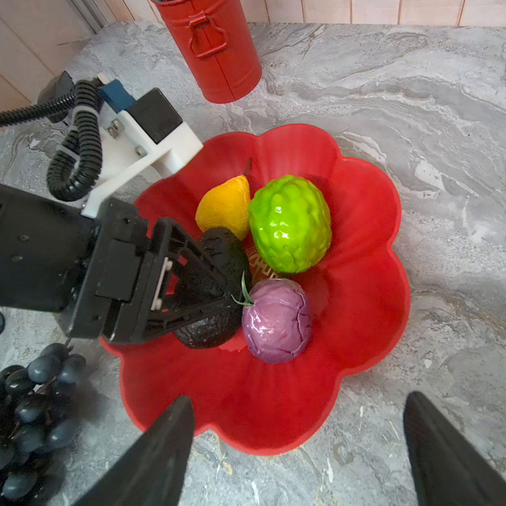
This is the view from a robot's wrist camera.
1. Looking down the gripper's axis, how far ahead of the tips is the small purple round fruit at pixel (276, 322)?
88 mm
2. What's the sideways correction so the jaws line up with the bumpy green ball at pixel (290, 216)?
left by 1 mm
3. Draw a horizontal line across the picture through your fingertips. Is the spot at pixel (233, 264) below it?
no
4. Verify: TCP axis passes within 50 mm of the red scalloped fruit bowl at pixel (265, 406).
no
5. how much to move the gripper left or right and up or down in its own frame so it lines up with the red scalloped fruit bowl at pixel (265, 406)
left by 19 mm / down by 91 mm
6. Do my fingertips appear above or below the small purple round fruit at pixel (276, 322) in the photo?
below
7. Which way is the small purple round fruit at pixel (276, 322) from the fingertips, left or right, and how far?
left by 11 mm
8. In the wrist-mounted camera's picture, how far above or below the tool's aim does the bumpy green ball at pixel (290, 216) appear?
up by 15 mm
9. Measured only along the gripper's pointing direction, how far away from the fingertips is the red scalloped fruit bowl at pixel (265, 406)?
66 mm
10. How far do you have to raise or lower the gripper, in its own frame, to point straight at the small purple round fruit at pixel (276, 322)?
down by 41 mm
